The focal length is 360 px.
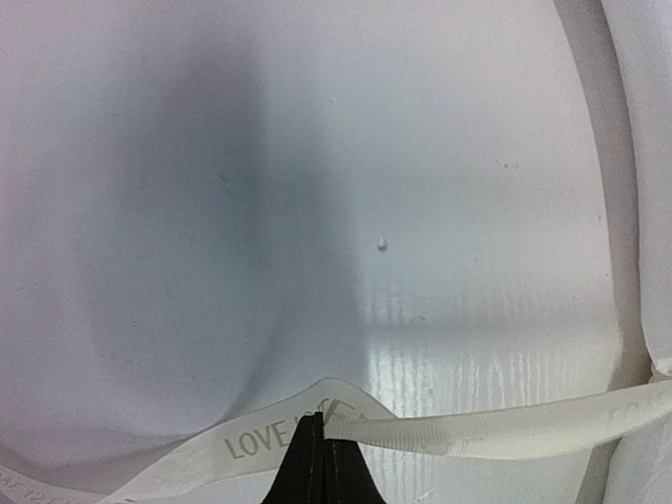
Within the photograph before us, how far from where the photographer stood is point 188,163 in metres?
0.12

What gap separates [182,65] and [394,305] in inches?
4.91

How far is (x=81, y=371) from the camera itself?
122mm

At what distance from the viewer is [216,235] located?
0.408 ft

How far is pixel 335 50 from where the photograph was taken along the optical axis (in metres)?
0.13

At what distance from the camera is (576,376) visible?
134 mm

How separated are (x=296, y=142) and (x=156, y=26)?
8.3 cm

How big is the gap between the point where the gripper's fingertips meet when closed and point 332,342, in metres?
0.04

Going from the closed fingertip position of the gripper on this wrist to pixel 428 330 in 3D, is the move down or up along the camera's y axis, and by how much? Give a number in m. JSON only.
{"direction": "up", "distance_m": 0.020}

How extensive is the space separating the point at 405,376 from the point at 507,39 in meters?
0.15

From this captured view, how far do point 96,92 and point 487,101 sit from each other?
0.539 ft

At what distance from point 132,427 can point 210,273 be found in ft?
0.26

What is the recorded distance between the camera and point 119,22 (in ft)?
0.39

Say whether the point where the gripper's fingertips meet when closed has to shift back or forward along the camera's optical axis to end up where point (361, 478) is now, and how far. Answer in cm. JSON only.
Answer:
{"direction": "back", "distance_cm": 3.2}

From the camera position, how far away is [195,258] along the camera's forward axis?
0.407ft

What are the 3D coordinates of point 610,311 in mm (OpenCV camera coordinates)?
(138, 32, 134)

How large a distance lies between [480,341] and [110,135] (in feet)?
0.56

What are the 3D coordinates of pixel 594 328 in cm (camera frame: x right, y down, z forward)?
(12.7, 3.9, 13.4)

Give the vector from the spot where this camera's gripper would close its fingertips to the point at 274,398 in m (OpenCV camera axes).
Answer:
(-0.020, 0.006, 0.033)

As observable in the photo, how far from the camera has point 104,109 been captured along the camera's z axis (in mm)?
121

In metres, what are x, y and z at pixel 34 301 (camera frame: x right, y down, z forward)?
(-0.129, 0.025, 0.120)

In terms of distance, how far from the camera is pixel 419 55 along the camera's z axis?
12.7cm
